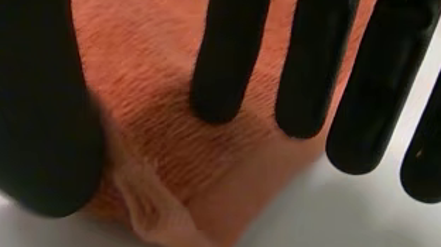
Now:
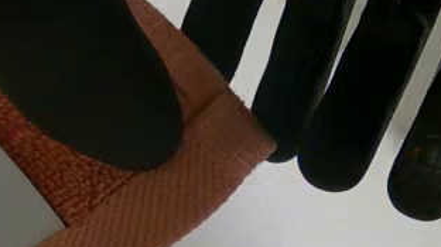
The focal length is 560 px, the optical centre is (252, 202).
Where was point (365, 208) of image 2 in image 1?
out of view
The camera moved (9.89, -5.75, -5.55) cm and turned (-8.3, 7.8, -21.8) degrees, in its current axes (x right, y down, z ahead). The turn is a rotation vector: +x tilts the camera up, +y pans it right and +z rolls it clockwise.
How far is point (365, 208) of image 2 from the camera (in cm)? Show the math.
Match in image 1: out of view, so can't triangulate
Estimated depth: about 50.3 cm
